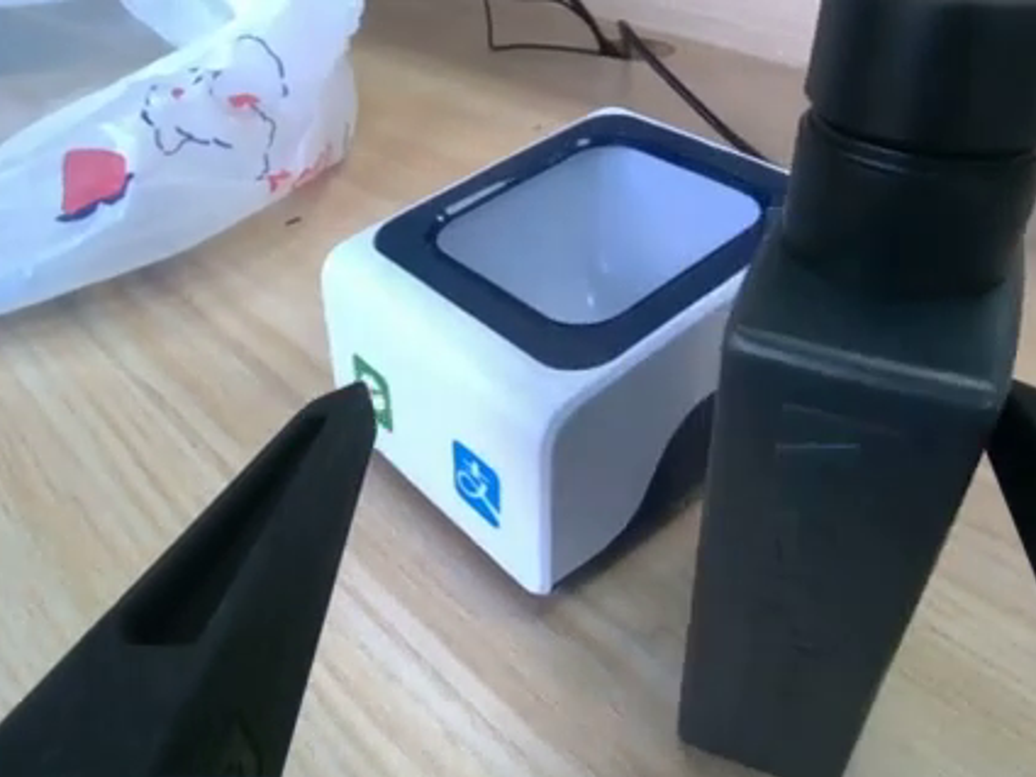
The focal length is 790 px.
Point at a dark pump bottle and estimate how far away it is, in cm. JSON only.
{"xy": [878, 305], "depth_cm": 9.9}
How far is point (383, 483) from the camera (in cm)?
22.3
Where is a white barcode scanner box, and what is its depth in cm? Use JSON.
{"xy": [554, 332], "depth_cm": 17.1}
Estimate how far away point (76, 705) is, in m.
0.069
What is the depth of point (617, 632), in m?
0.187
